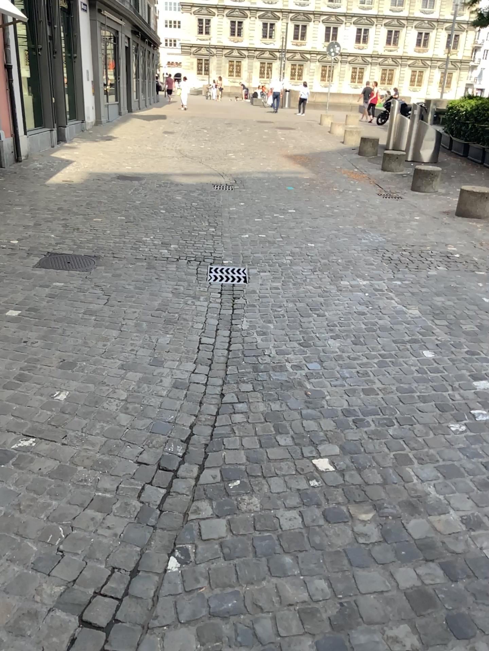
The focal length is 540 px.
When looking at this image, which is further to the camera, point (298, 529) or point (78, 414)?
point (78, 414)

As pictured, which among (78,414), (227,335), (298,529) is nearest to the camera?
(298,529)

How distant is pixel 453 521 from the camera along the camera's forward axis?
213 centimetres

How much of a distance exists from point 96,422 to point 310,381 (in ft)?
4.07

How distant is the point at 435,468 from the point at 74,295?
2.95 metres

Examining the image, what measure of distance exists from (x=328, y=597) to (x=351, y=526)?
35cm

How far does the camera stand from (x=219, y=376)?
323 cm

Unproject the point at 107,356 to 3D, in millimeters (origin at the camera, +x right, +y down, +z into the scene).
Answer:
(-838, 231, 3320)

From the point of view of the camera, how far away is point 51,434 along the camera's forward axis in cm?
255

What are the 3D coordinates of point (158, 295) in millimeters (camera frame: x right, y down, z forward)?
(-690, -189, 4363)

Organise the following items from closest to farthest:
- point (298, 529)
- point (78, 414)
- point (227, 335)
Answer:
point (298, 529)
point (78, 414)
point (227, 335)

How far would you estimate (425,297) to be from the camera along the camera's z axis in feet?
14.8

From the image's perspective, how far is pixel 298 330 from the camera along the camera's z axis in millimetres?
3855

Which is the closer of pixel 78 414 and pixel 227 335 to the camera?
pixel 78 414

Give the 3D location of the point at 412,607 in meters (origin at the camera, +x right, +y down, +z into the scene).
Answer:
(0.55, 0.95, 1.77)

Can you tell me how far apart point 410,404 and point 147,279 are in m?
2.58

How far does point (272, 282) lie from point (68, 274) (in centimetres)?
177

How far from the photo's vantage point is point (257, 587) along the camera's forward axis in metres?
1.82

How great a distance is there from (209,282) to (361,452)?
100 inches

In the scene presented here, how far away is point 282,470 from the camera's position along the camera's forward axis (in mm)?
2418

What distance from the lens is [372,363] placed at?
339 centimetres

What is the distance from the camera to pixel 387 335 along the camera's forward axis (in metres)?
3.78
